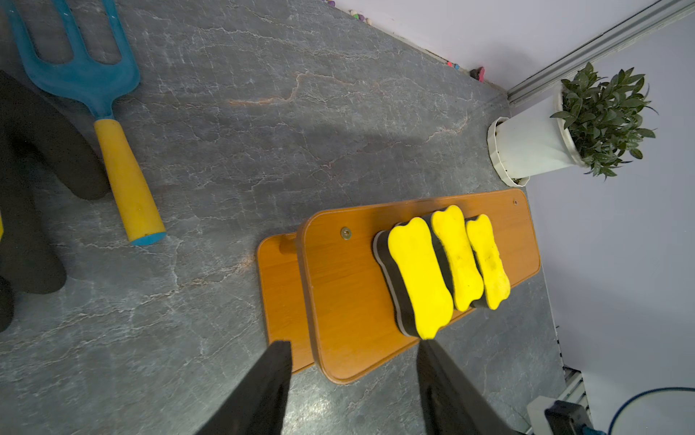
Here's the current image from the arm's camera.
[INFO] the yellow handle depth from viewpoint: 19.8 cm.
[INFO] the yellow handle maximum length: 10.3 cm.
